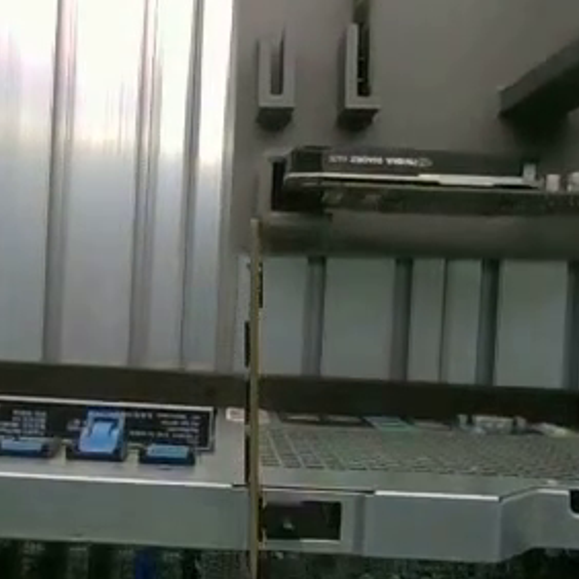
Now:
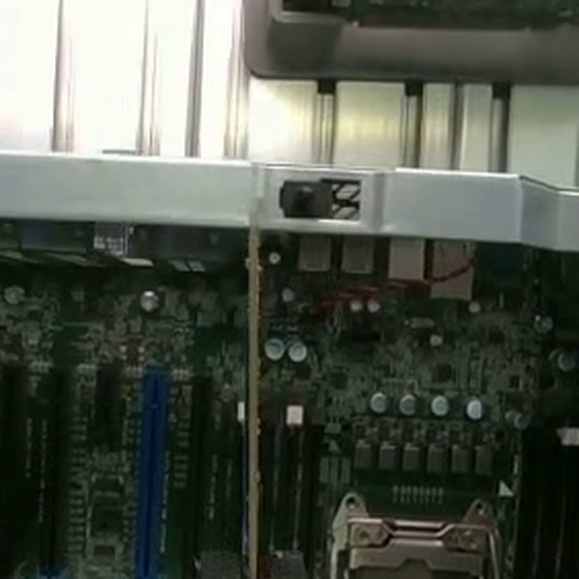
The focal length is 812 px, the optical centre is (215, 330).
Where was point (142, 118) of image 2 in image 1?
[133, 296]
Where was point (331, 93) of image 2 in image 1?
[321, 266]
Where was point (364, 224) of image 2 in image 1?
[346, 543]
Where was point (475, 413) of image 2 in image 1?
out of view
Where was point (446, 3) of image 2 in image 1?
[434, 206]
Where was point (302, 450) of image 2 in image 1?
out of view
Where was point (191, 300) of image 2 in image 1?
hidden
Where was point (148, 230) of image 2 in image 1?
hidden
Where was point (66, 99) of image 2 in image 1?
[57, 277]
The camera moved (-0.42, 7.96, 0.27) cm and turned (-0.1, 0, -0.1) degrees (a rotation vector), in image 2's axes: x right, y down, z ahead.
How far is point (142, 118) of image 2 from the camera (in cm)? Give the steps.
Match in image 1: (133, 296)
Lens distortion: small
Without the rotation = (133, 296) rotated by (0.1, 0, 0.1) degrees = (133, 294)
Shift in y = 294 - 118 = 176 px
Pixels from centre = 294 - 330 = -36 px
Depth = (focal length * move down - pixels from centre * move ahead) / shift = (812 * 7.96 - (-36) * 0.27) / 176 = (6463.52 - (-9.72)) / 176 = 6473.24 / 176 = 36.8 cm
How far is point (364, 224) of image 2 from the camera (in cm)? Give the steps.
Match in image 1: (346, 543)
Lens distortion: small
Without the rotation = (346, 543) rotated by (0.1, 0, 0.1) degrees = (346, 542)
Shift in y = 542 - 224 = 318 px
Pixels from centre = 542 - 330 = 212 px
Depth = (focal length * move down - pixels from centre * move ahead) / shift = (812 * 7.96 - 212 * 0.27) / 318 = (6463.52 - 57.24) / 318 = 6406.28 / 318 = 20.1 cm
